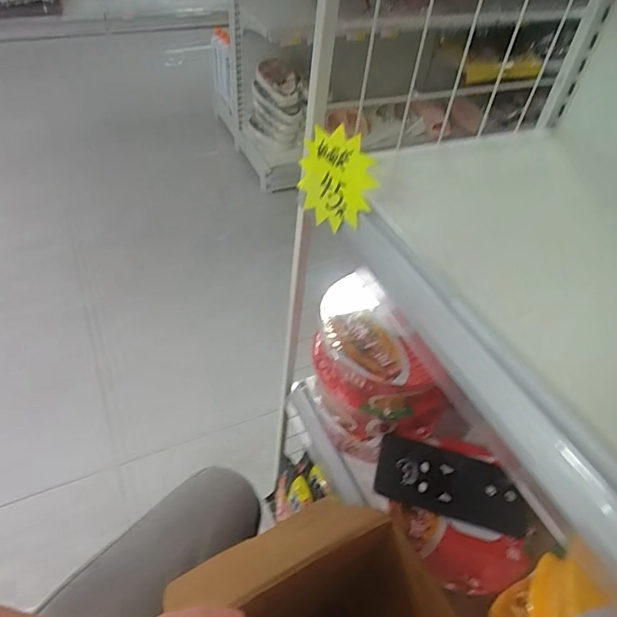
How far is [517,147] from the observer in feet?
1.77

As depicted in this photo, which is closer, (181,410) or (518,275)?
(518,275)

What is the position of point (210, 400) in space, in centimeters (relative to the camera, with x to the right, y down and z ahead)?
(-26.5, 25.0, 133.1)

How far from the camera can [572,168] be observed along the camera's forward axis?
54.6cm

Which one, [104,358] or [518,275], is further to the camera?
[104,358]

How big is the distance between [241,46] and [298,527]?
1807 millimetres

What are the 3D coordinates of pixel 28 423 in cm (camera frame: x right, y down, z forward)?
(-74.2, 30.6, 130.6)

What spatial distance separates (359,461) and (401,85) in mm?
440

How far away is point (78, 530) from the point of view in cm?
108.4

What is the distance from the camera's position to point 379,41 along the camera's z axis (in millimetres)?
421

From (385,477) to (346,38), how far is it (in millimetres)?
437

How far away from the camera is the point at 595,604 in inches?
11.75

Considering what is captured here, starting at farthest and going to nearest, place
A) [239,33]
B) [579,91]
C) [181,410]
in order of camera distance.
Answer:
1. [239,33]
2. [181,410]
3. [579,91]

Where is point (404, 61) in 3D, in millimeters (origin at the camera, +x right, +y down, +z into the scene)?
(87, -223, 445)

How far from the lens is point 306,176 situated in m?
0.46

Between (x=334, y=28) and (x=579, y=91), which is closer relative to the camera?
(x=334, y=28)

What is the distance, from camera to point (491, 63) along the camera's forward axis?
1.603ft

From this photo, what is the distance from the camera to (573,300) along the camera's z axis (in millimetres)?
434

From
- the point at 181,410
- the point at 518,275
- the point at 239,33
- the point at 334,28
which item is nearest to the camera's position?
the point at 334,28

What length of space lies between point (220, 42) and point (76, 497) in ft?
6.28

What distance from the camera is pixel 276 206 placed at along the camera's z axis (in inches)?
78.76

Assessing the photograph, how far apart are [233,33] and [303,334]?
1653 mm

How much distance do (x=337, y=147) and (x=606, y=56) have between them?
1.116 ft
